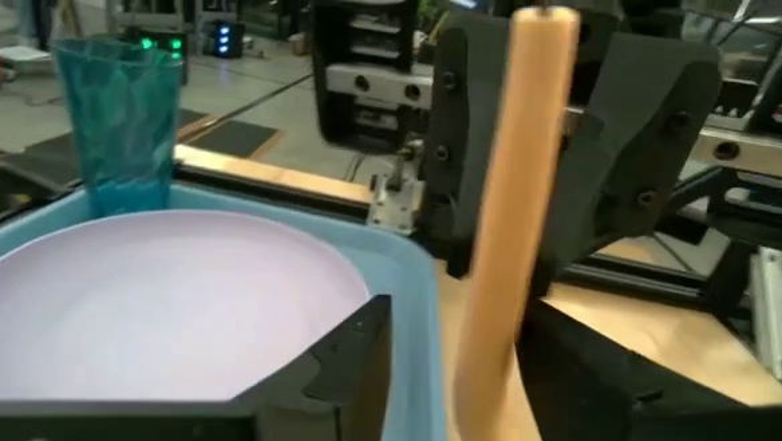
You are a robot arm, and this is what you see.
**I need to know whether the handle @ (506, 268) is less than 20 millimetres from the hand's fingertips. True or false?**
False.

